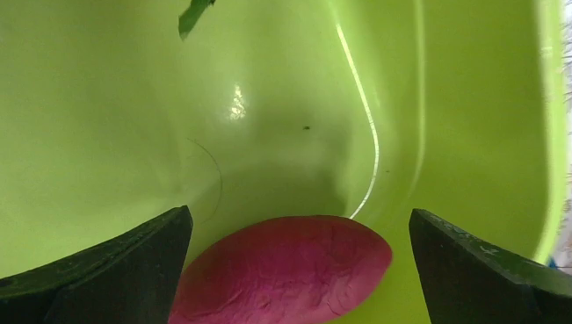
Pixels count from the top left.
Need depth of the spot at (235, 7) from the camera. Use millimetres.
147 millimetres
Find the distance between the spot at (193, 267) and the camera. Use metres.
0.156 metres
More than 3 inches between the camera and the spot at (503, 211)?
yes
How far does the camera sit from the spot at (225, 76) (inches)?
6.1 inches
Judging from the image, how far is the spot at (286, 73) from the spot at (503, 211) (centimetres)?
10.3 centimetres
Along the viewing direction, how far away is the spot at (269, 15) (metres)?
0.151 metres
